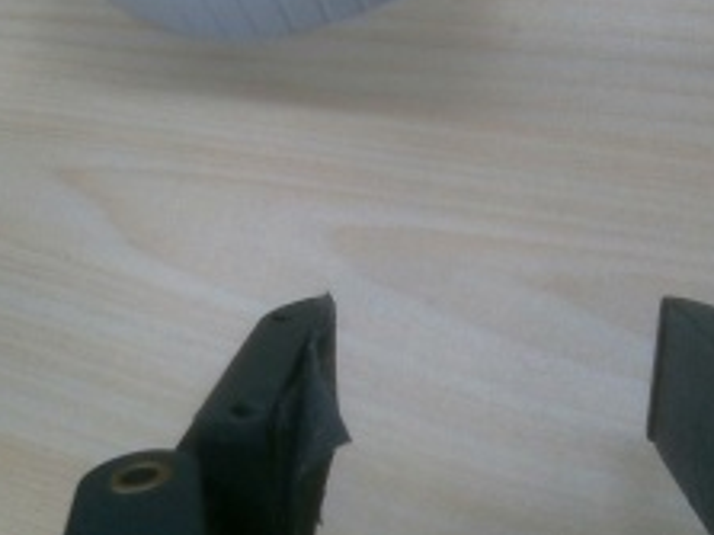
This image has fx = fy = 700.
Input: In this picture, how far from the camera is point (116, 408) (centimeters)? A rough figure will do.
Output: 17 cm.
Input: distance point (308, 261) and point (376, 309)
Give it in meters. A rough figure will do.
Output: 0.02 m.
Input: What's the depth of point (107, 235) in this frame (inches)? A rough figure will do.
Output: 7 in.
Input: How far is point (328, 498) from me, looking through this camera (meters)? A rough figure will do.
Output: 0.14 m.
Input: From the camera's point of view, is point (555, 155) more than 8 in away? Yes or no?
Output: No.
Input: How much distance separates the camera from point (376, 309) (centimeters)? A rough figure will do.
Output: 16 cm.
